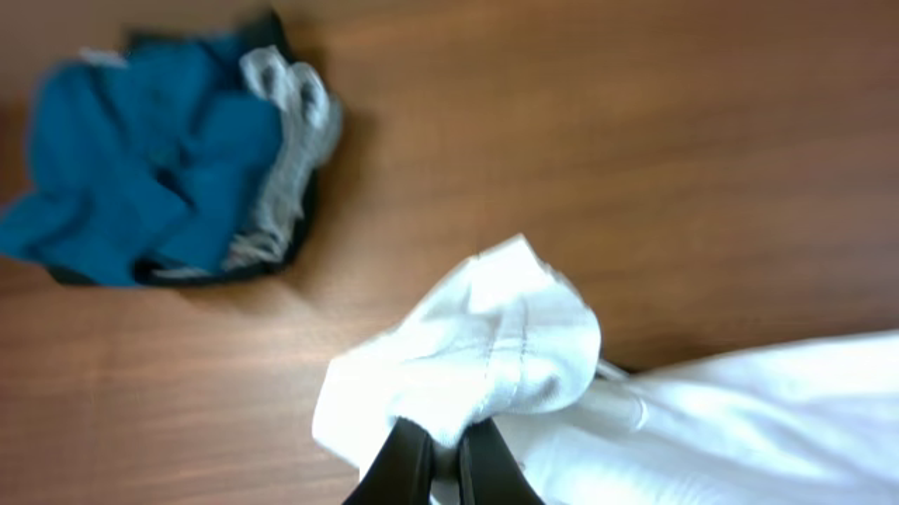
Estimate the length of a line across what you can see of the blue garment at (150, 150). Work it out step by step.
Actual span: about 22.0 cm
Edges: (109, 283), (184, 42)
Apparent span = sqrt((184 - 109)^2 + (283 - 42)^2) = 252 px
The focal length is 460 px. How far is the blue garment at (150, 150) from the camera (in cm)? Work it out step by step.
Distance = focal length * actual span / apparent span = 460 * 22.0 / 252 = 40.2 cm
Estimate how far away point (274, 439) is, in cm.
38.3
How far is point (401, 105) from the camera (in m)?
0.469
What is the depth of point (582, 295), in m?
0.373
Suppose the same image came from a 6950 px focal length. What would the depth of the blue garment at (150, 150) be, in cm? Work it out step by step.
Distance = focal length * actual span / apparent span = 6950 * 22.0 / 252 = 606.7 cm
